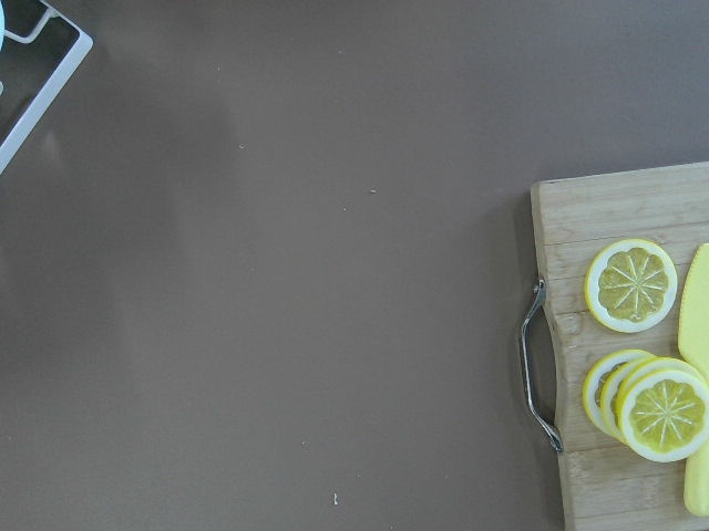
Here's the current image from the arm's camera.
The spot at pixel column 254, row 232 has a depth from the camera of 339 millimetres.
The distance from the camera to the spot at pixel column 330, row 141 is 337 millimetres.
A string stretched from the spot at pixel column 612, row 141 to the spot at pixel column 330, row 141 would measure 185 millimetres.
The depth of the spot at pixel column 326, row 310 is 341 millimetres.
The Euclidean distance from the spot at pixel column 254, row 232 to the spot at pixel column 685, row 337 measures 281 millimetres.
